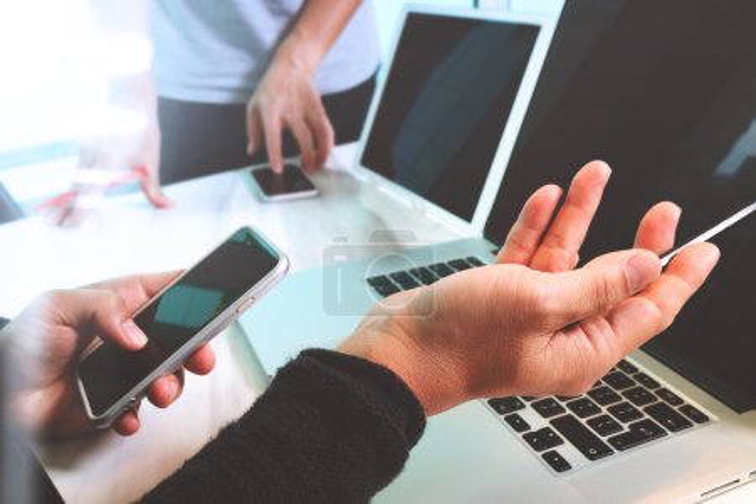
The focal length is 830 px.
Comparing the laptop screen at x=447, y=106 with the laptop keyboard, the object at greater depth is the laptop screen.
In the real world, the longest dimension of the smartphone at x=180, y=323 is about 15cm.
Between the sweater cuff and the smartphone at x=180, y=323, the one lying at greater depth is the smartphone.
